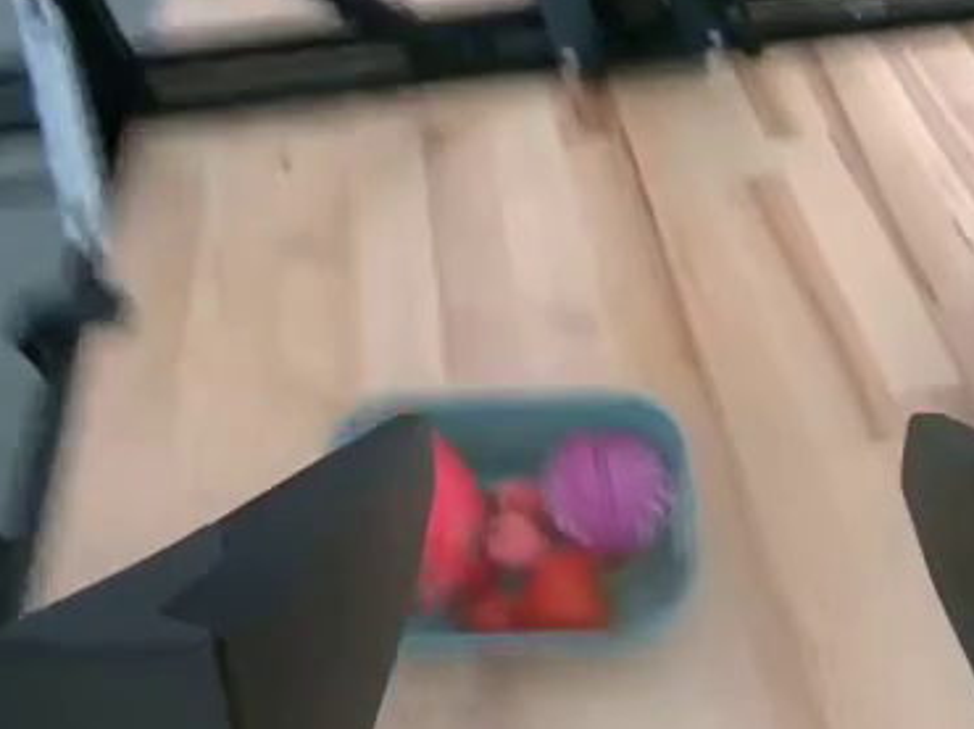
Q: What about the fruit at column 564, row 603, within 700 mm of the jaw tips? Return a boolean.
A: true
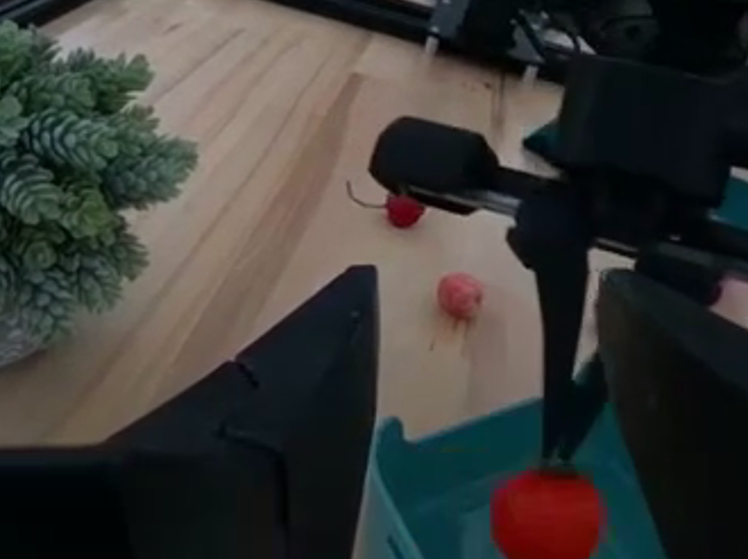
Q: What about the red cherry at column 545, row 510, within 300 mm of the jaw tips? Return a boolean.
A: true
